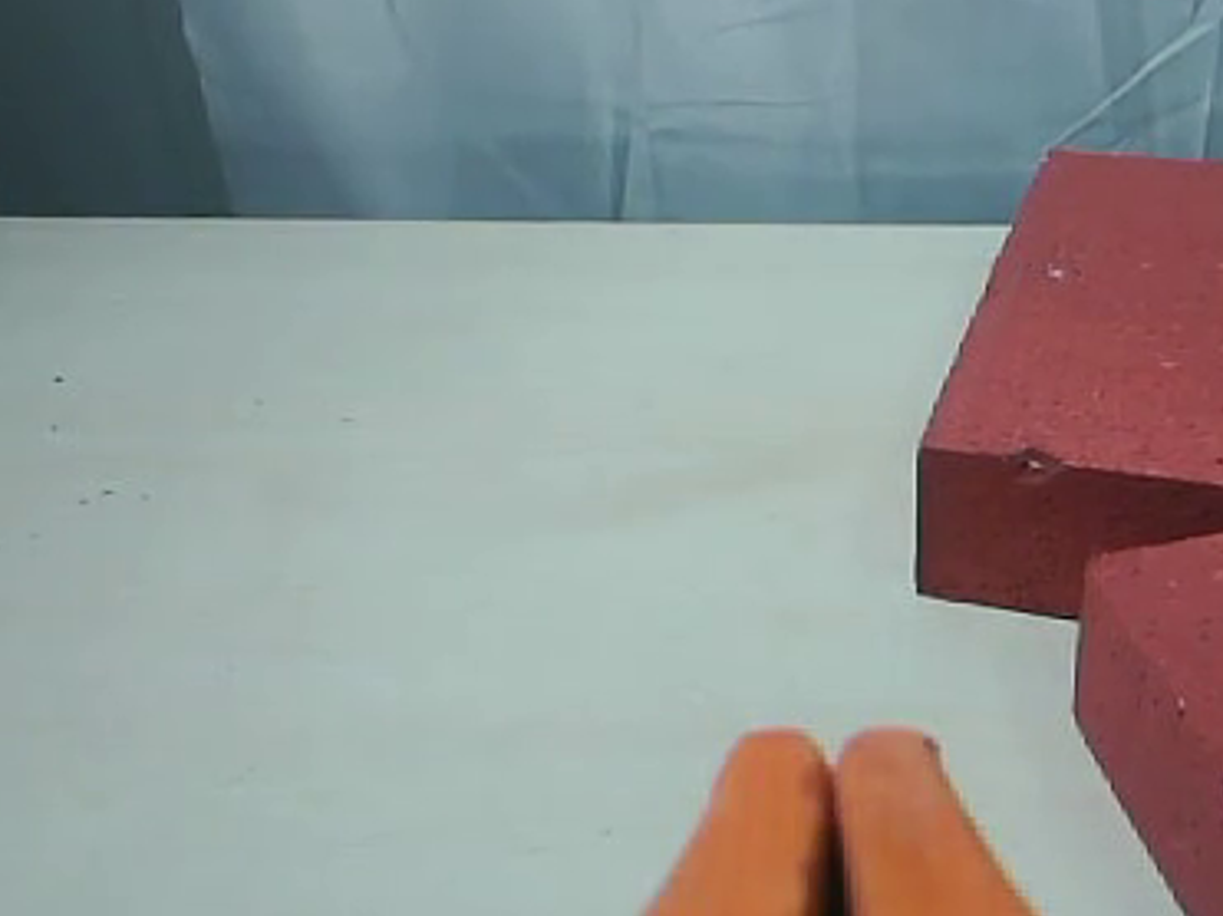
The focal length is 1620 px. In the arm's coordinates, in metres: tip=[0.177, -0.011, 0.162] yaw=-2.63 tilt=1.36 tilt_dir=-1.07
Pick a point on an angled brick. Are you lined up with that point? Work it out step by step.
Angled brick: pixel (1168, 350)
Spot straight below the gripper: below the image
Offset right in the image ~ 0.111 m
Offset up in the image ~ 0.338 m
Image right, in the arm's axes = (cos(yaw), sin(yaw)) = (cos(-2.63), sin(-2.63)) = (-0.872, -0.490)
Image up, in the arm's axes = (-sin(yaw), cos(yaw)) = (0.490, -0.872)
Move = offset right * image right + offset up * image up = 0.111 * (-0.872, -0.490) + 0.338 * (0.490, -0.872) = (0.069, -0.349) m
Goal = tip + move = (0.177, -0.011) + (0.069, -0.349) = (0.246, -0.360) m
Distance to move = sqrt(0.069**2 + (-0.349)**2) = 0.356 m
Lined up (within 0.02 m)? 0.356 >= 0.02, so no
